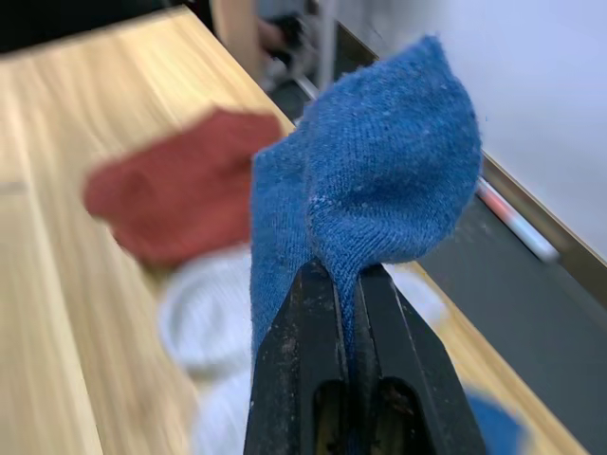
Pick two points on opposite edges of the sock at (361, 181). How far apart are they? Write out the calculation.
True span ≈ 9.3 cm
Edges: (253, 323), (449, 68)
Apparent span = √((449 − 253)² + (323 − 68)²) = 322 px
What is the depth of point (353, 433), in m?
0.066
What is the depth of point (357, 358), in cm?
6.9
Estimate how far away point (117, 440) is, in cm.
21.9
